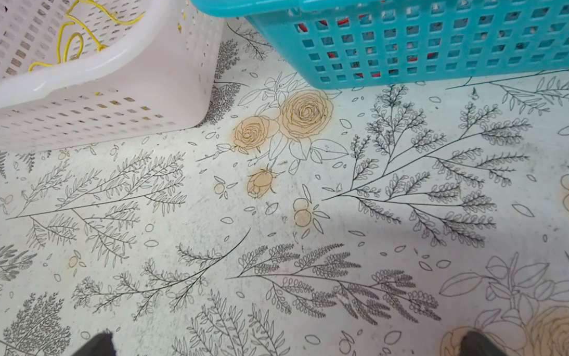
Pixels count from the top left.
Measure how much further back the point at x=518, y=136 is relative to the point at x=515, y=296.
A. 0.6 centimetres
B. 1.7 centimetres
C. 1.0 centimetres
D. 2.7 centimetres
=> D
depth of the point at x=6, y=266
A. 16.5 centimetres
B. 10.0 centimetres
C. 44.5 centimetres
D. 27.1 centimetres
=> D
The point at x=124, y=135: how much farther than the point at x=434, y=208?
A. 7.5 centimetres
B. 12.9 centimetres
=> A
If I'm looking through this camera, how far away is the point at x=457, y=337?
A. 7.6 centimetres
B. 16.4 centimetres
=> B
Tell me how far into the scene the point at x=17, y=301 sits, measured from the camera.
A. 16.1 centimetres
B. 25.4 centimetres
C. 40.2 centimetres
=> B
